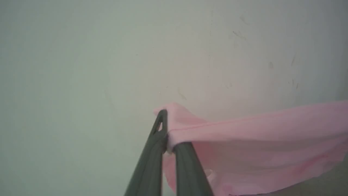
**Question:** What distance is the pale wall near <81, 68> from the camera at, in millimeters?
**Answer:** 204 mm.

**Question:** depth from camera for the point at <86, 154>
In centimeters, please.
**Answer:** 26.5 cm.

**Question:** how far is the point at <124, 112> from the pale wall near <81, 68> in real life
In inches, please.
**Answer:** 3.9 in.

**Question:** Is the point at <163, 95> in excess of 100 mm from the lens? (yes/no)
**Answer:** Yes.

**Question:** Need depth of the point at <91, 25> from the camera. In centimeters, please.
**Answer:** 18.5 cm.

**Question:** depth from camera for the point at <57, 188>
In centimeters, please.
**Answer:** 28.7 cm.

